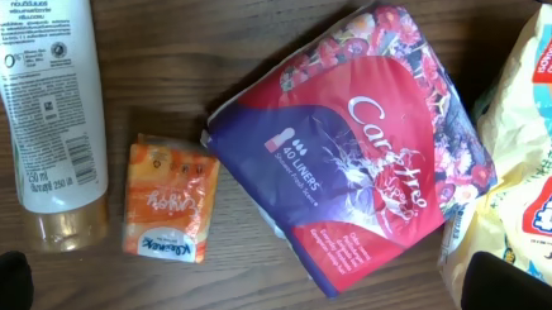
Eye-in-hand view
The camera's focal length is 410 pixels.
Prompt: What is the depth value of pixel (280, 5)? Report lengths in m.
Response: 0.238

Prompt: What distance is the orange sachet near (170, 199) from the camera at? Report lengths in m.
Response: 0.242

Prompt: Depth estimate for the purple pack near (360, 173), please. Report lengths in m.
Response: 0.219

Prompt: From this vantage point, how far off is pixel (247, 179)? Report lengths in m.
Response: 0.219

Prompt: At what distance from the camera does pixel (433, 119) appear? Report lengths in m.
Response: 0.217

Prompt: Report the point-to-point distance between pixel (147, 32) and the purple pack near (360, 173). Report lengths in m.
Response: 0.144

